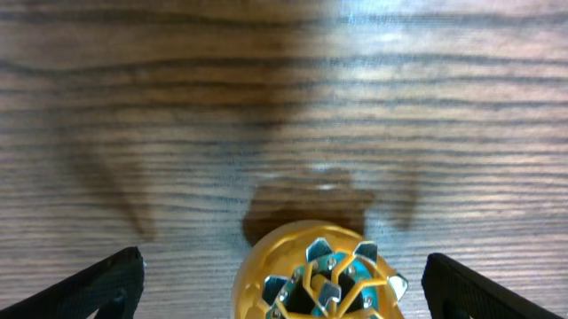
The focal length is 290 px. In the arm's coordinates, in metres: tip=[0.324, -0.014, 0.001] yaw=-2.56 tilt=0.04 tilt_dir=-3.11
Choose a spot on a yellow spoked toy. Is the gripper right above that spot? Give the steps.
Yellow spoked toy: pixel (319, 276)
Where the gripper would land: (282, 262)
Offset right in the image: about 0.010 m
Offset up in the image: about 0.006 m, after correcting for the viewing angle (in raw pixels, the point is below the landing spot)
Image right, in the arm's axes = (cos(yaw), sin(yaw)) = (cos(-2.56), sin(-2.56)) = (-0.836, -0.549)
Image up, in the arm's axes = (-sin(yaw), cos(yaw)) = (0.549, -0.836)
Move = offset right * image right + offset up * image up = 0.010 * (-0.836, -0.549) + 0.006 * (0.549, -0.836) = (-0.005, -0.011) m
New position = tip + move = (0.324, -0.014) + (-0.005, -0.011) = (0.319, -0.025) m
Distance to move = sqrt((-0.005)^2 + (-0.011)^2) = 0.012 m
Lined up (within 0.02 m)? 0.012 < 0.02, so yes
